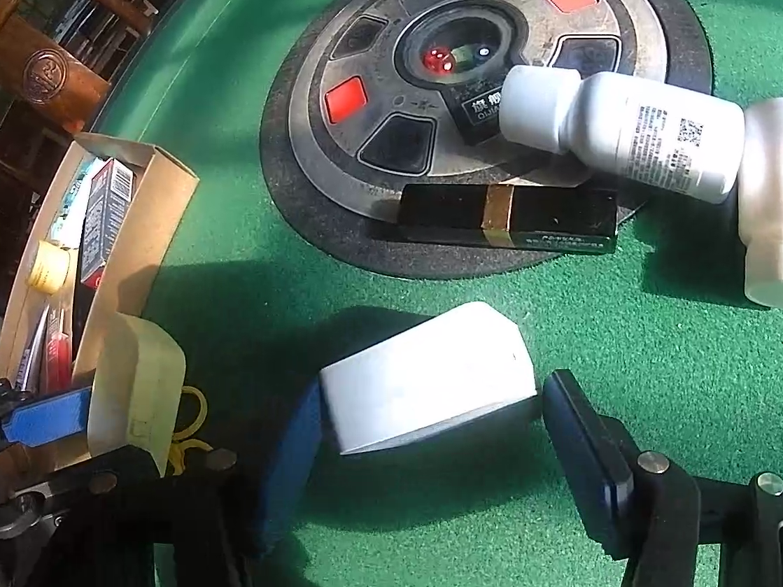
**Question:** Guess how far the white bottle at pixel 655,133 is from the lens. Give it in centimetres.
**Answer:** 10.9cm or so.

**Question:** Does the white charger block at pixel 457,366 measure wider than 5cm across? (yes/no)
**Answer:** no

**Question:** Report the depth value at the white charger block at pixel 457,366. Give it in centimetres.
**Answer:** Depth: 9.6cm.

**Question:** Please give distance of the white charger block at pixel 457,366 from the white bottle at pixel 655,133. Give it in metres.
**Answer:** The distance is about 0.086m.

